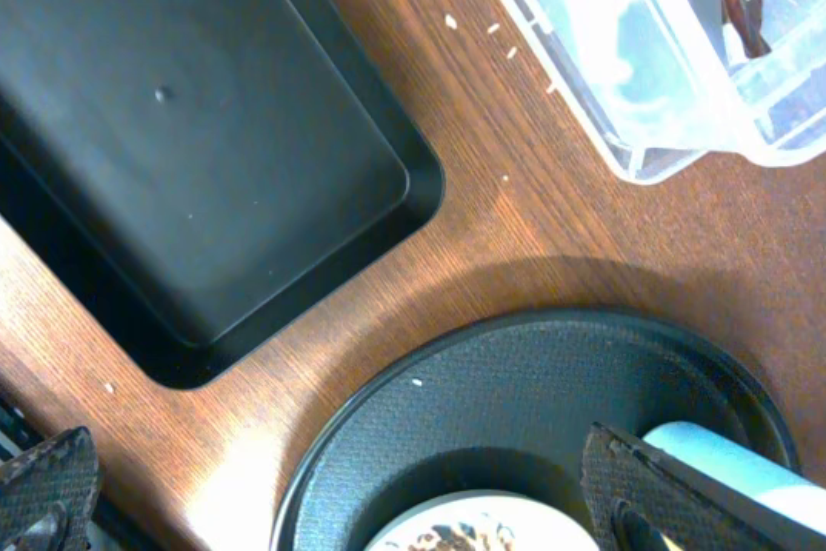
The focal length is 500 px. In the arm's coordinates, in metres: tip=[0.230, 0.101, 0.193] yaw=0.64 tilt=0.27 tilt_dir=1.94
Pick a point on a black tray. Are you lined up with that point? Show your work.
Black tray: at (180, 134)
Spot straight below the gripper: (317, 264)
Gap right in the image ≈ -0.076 m
Gap up in the image ≈ 0.073 m
Image right, in the arm's axes = (cos(yaw), sin(yaw)) = (cos(0.64), sin(0.64)) = (0.802, 0.597)
Image up, in the arm's axes = (-sin(yaw), cos(yaw)) = (-0.597, 0.802)
Move = gap right * image right + gap up * image up = -0.076 * (0.802, 0.597) + 0.073 * (-0.597, 0.802) = (-0.105, 0.013) m
New position = tip + move = (0.230, 0.101) + (-0.105, 0.013) = (0.125, 0.114) m
Distance to move = sqrt((-0.105)^2 + 0.013^2) = 0.106 m
Lined up (within 0.02 m)? 0.106 >= 0.02, so no
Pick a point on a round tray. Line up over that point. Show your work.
Round tray: at (468, 420)
Spot straight below the gripper: (317, 264)
Gap right in the image ≈ 0.098 m
Gap up in the image ≈ -0.104 m
Image right, in the arm's axes = (cos(yaw), sin(yaw)) = (cos(0.64), sin(0.64)) = (0.802, 0.597)
Image up, in the arm's axes = (-sin(yaw), cos(yaw)) = (-0.597, 0.802)
Move = gap right * image right + gap up * image up = 0.098 * (0.802, 0.597) + (-0.104) * (-0.597, 0.802) = (0.141, -0.025) m
New position = tip + move = (0.230, 0.101) + (0.141, -0.025) = (0.371, 0.076) m
Distance to move = sqrt(0.141^2 + (-0.025)^2) = 0.143 m
Lined up before moving (within 0.02 m)? 0.143 >= 0.02, so no
